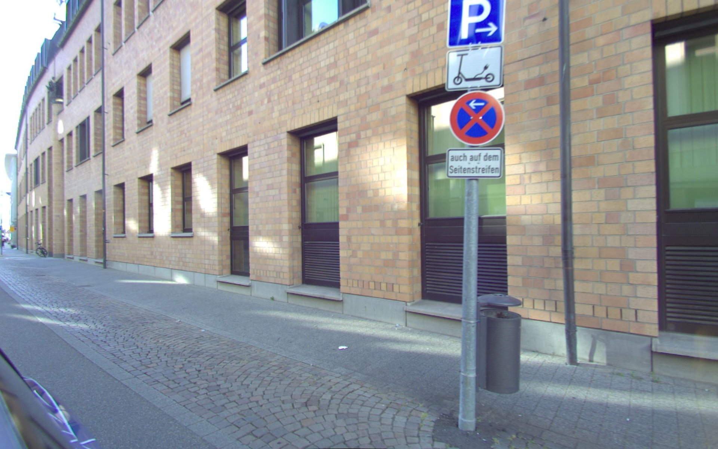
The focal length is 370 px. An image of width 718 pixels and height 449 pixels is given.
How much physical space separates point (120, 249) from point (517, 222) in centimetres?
1570

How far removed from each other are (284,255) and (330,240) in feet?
3.66

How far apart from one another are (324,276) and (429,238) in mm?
2586

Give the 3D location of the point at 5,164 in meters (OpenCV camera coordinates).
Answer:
(-57.63, -9.46, 61.73)

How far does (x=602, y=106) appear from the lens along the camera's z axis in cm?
404

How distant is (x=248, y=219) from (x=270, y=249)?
195 cm

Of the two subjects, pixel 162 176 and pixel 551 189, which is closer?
pixel 551 189

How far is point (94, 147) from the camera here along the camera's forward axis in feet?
58.9

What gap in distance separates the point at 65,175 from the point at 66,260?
4.88 m

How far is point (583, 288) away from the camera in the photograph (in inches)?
162

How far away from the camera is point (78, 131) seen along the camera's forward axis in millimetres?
20647

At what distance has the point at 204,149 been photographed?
10.2 meters

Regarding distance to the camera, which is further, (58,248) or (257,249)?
(58,248)

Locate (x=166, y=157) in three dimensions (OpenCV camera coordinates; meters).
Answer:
(-5.97, -2.04, 11.94)

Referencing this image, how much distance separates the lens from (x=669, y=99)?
12.9 feet

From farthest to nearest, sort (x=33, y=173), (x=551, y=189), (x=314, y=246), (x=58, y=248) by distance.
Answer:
(x=33, y=173), (x=58, y=248), (x=314, y=246), (x=551, y=189)

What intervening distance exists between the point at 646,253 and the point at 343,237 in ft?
14.1

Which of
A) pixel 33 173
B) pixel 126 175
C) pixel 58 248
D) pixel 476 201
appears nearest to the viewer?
pixel 476 201

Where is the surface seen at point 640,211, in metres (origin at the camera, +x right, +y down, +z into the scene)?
(2.95, -0.12, 3.85)

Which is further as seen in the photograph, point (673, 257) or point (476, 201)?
point (476, 201)

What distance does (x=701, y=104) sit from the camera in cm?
400

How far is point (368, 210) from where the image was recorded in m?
6.26

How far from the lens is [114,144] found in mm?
15955
